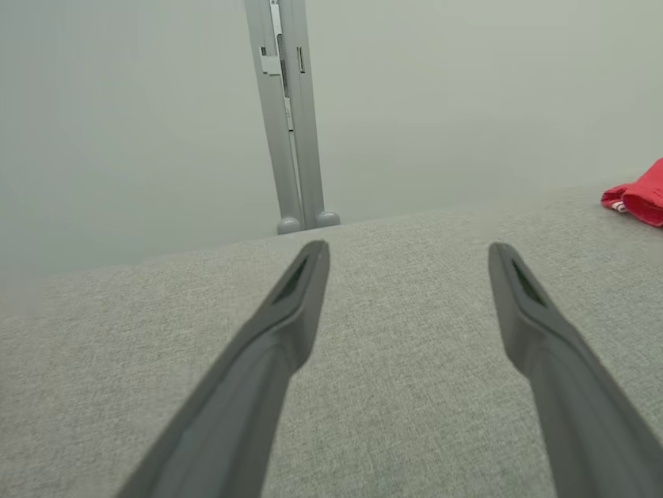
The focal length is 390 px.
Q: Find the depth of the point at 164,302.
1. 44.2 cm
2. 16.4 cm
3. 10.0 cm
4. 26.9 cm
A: 4. 26.9 cm
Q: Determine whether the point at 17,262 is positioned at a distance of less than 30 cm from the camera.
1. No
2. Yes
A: 1. No
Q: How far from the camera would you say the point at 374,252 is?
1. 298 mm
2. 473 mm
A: 1. 298 mm
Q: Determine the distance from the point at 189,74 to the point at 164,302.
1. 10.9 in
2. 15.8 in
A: 2. 15.8 in
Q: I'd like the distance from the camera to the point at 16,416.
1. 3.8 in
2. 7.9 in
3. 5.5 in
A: 2. 7.9 in
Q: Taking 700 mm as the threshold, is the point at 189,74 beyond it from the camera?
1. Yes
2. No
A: 2. No
